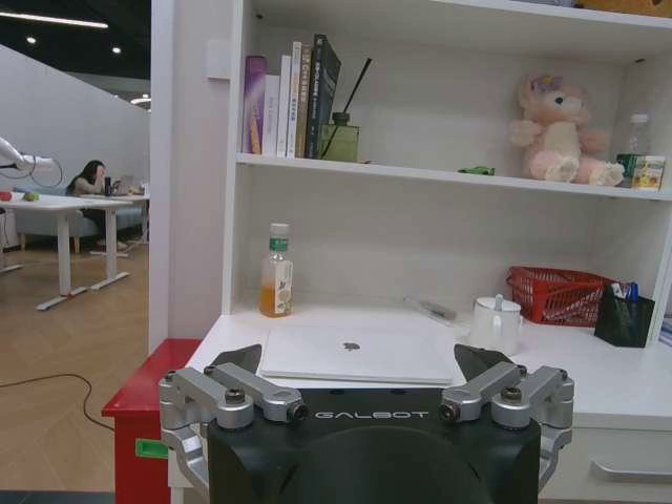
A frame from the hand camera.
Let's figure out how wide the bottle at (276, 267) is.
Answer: 6.6 cm
